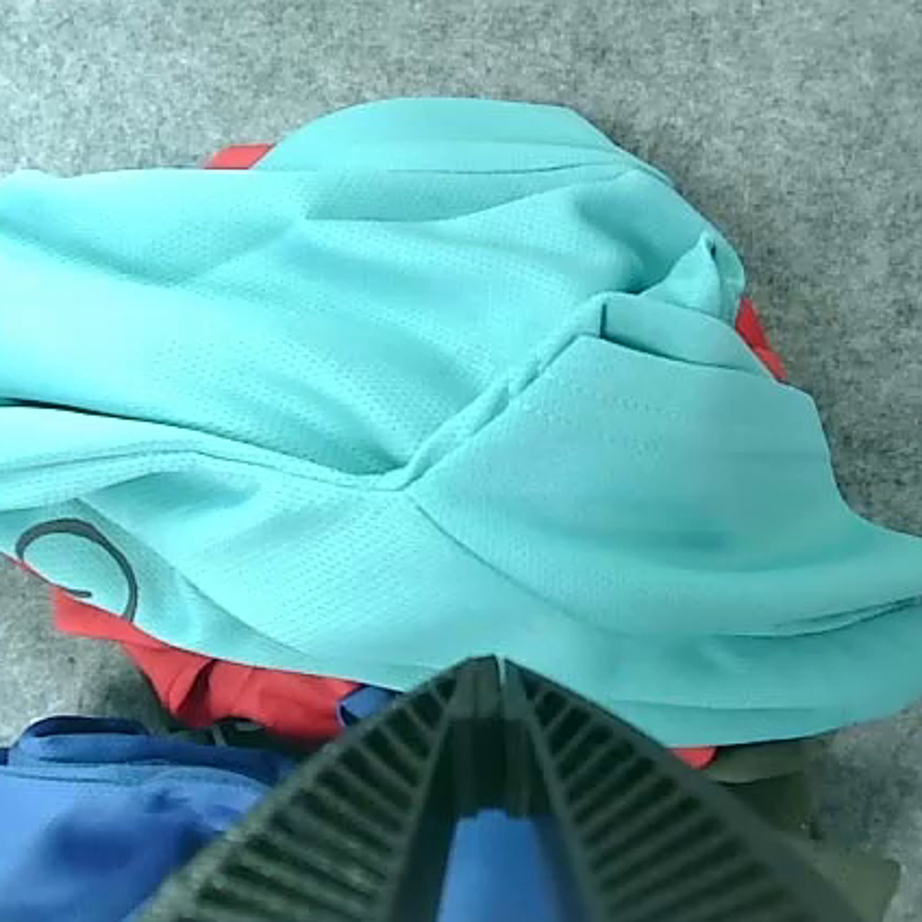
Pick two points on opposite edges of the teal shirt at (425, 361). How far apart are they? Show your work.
Physical size: about 13.7 cm
Edge pixels: (363, 679), (476, 101)
Size in the image = sqrt((476 - 363)^2 + (679 - 101)^2) = 589 px
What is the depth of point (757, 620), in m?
0.201
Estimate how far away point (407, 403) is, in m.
0.180
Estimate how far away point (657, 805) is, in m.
0.100
